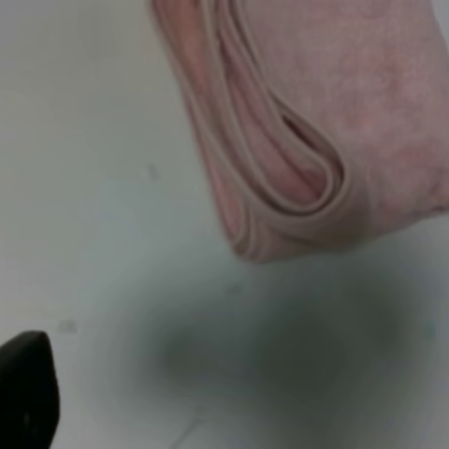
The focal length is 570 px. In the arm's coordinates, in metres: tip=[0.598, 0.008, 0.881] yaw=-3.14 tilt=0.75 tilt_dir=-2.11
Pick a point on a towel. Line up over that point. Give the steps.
Towel: pixel (332, 112)
Going straight down, the gripper lands at: (119, 362)
Offset right in the picture ≈ 0.107 m
Offset up in the picture ≈ 0.136 m
Picture right, in the arm's axes = (cos(yaw), sin(yaw)) = (cos(-3.14), sin(-3.14)) = (-1.000, -0.002)
Picture up, in the arm's axes = (-sin(yaw), cos(yaw)) = (0.002, -1.000)
Move = offset right × picture right + offset up × picture up = 0.107 × (-1.000, -0.002) + 0.136 × (0.002, -1.000) = (-0.107, -0.136) m
New position = tip + move = (0.598, 0.008) + (-0.107, -0.136) = (0.491, -0.128) m
Distance to move = √((-0.107)² + (-0.136)²) = 0.173 m
Already lined up (within 0.02 m)? 0.173 ≥ 0.02, so no
